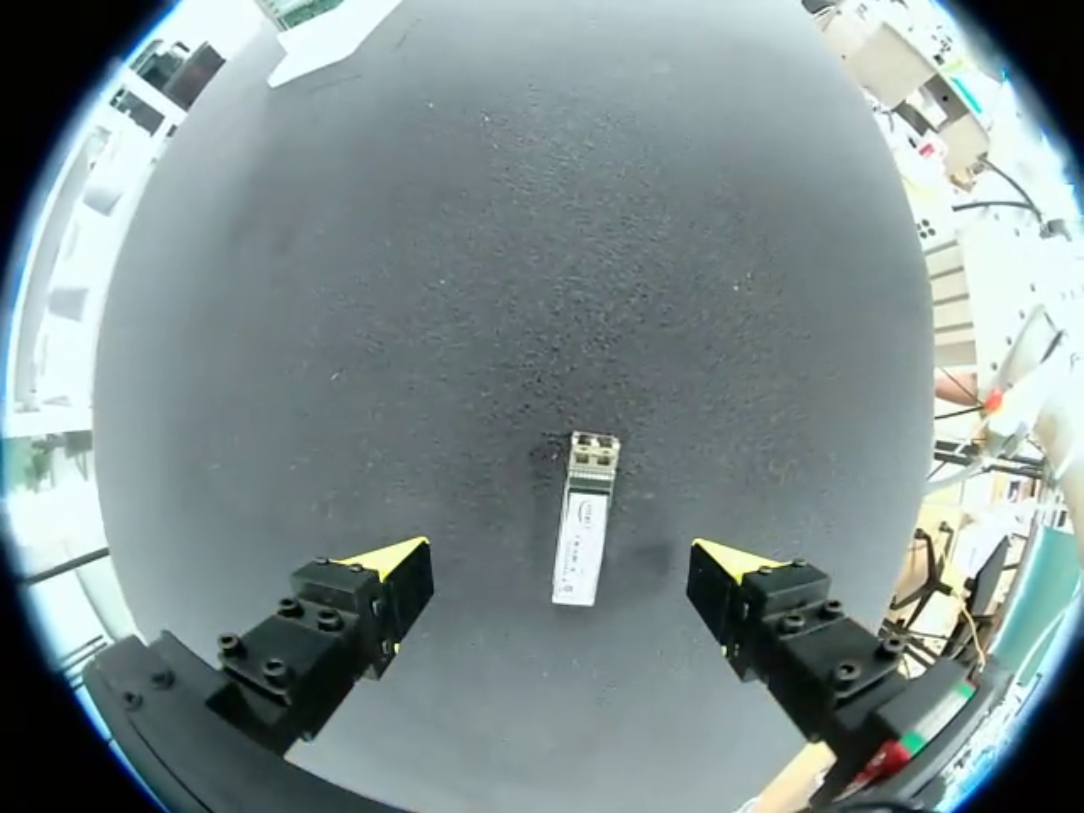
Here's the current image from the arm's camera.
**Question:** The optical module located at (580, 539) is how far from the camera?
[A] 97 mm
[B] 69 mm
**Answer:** A

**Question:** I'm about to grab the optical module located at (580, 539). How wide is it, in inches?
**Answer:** 0.5 in

